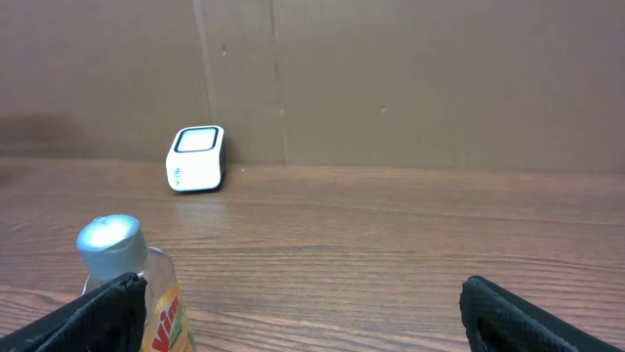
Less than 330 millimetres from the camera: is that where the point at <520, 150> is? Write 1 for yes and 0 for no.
0

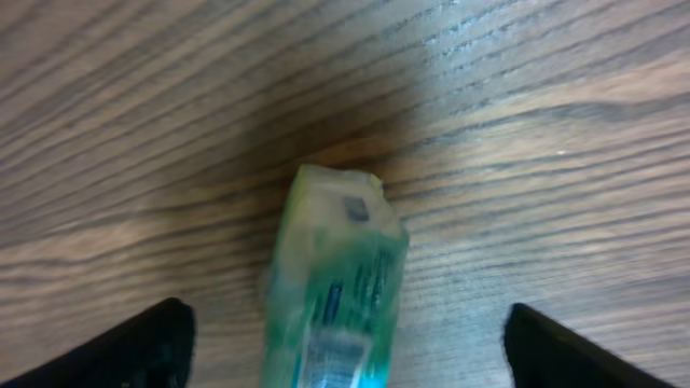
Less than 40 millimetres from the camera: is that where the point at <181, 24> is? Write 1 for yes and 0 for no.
0

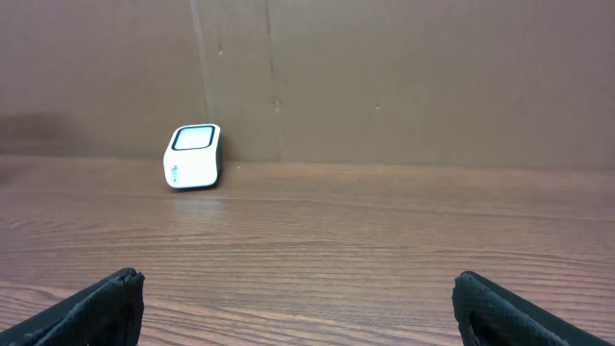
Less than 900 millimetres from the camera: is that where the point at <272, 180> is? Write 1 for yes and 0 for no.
1

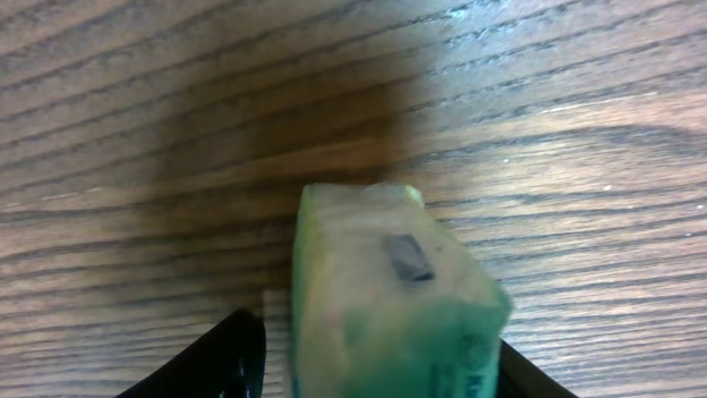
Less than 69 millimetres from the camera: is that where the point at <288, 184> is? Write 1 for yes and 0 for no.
0

